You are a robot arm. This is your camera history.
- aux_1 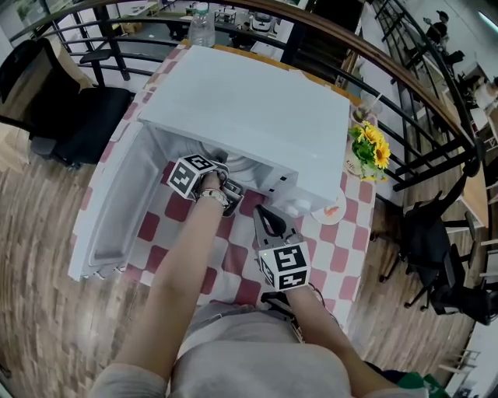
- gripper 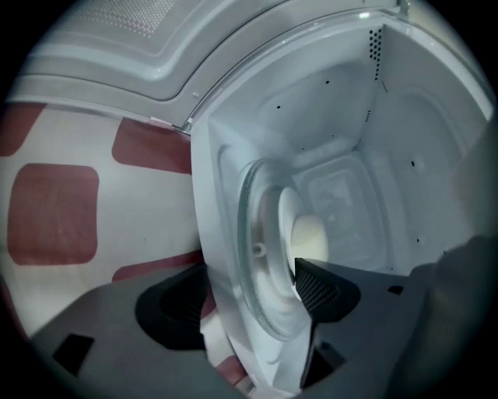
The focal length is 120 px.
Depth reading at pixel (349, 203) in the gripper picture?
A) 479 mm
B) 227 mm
B
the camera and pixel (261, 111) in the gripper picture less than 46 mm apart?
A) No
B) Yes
A
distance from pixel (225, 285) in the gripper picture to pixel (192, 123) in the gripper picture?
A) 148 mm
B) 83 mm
A
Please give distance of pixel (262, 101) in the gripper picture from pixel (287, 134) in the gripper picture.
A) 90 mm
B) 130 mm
A
